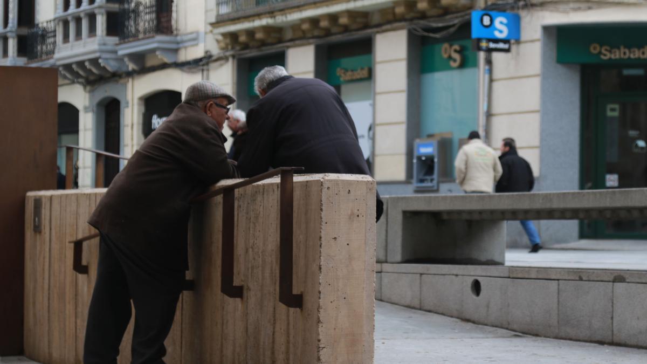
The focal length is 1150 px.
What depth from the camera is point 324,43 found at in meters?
22.2

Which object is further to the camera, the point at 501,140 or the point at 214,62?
the point at 214,62

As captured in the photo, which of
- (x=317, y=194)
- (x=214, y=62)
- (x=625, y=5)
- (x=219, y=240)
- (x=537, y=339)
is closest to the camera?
(x=317, y=194)

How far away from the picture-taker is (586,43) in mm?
17922

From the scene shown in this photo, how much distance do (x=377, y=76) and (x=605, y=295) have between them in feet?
40.3

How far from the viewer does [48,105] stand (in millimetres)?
8828

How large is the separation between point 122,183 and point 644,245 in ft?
39.2

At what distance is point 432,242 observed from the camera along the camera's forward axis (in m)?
11.3

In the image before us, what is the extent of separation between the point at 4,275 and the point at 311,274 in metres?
4.80

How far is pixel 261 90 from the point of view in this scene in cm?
626

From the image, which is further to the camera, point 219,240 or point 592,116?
point 592,116

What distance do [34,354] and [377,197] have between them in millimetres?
3835

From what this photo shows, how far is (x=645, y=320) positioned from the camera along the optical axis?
859 centimetres

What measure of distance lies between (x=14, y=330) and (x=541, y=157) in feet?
35.2

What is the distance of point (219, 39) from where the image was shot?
2480 cm

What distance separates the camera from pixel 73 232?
7695 mm

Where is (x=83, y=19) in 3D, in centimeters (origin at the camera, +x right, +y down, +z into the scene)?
(-615, -418, 2959)

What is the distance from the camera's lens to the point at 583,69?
59.8 ft

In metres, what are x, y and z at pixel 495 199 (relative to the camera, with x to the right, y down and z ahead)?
(1.50, 0.15, 10.08)

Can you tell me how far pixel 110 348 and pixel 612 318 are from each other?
4.31m

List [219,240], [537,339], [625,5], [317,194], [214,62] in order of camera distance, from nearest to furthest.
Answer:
1. [317,194]
2. [219,240]
3. [537,339]
4. [625,5]
5. [214,62]

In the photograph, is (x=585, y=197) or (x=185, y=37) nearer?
(x=585, y=197)

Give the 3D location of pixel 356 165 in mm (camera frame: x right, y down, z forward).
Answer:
(168, -82, 5840)
